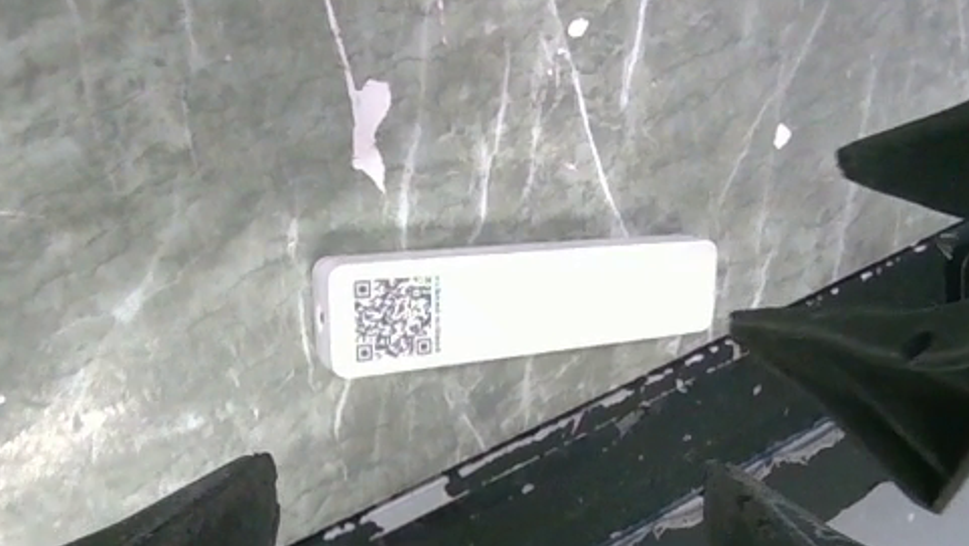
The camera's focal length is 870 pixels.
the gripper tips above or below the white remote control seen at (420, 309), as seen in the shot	below
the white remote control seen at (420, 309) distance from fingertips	13.0cm
